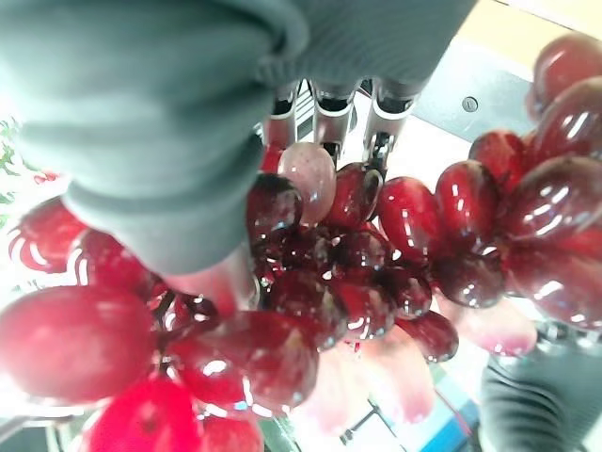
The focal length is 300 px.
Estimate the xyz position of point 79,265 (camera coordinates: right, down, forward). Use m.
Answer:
(-0.048, 0.006, 0.068)

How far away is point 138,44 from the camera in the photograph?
36mm

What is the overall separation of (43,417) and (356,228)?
0.096 meters

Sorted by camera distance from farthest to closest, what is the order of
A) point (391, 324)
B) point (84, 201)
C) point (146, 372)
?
point (391, 324), point (146, 372), point (84, 201)

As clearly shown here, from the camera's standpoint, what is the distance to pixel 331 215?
103 mm

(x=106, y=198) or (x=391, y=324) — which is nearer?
(x=106, y=198)

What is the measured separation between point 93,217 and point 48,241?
0.037m

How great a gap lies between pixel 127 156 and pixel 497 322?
139 millimetres

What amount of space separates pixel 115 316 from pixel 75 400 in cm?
1.8

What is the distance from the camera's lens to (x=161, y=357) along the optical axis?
0.072 metres

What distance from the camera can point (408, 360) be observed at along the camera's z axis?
0.105m

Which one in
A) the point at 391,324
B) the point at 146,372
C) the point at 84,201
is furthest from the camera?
the point at 391,324

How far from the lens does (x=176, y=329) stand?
2.85 inches

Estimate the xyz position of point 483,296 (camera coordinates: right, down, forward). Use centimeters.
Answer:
(6.3, 1.8, 9.5)

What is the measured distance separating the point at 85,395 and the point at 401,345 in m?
0.094

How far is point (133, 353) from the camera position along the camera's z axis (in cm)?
6.6

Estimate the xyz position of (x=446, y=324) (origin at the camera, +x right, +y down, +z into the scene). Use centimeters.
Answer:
(5.9, 3.1, 11.1)

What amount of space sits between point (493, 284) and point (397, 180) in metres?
0.045

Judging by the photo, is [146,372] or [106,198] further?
[146,372]

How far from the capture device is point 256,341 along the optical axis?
2.67 inches

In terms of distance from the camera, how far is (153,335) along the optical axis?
70 mm

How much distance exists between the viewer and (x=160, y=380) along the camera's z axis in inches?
2.80
